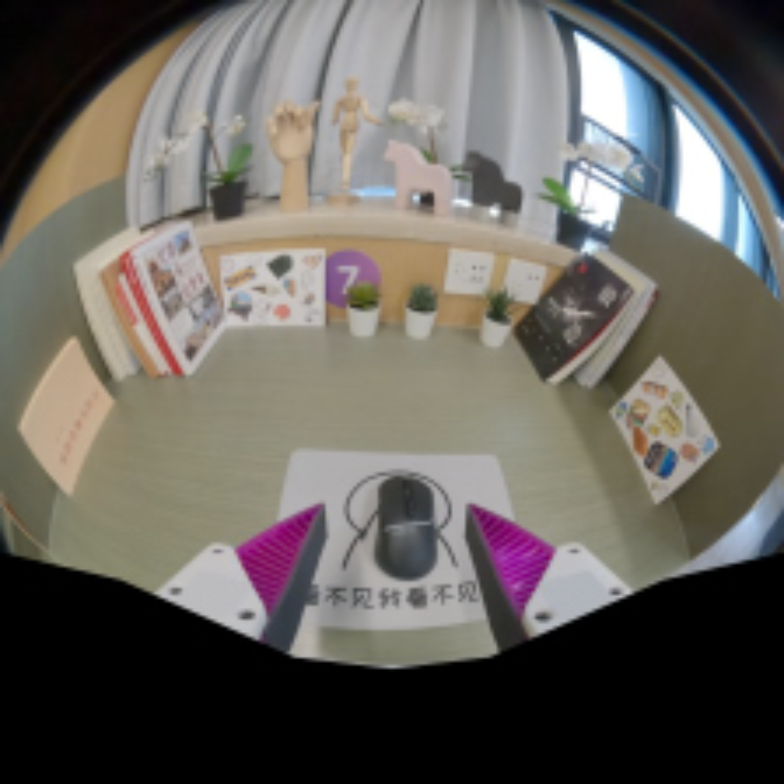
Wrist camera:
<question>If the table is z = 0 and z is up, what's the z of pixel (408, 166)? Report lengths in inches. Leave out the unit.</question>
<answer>12</answer>
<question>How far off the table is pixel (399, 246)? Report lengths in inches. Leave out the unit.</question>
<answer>6</answer>
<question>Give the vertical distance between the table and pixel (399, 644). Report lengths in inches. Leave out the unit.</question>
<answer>0</answer>
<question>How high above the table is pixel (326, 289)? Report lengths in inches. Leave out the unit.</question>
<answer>3</answer>
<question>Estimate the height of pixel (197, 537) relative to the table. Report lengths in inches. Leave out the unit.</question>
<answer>0</answer>
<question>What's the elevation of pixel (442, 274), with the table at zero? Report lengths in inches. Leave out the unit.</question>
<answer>4</answer>
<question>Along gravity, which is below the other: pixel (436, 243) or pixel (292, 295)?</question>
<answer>pixel (292, 295)</answer>
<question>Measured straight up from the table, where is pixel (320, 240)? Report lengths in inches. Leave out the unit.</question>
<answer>6</answer>
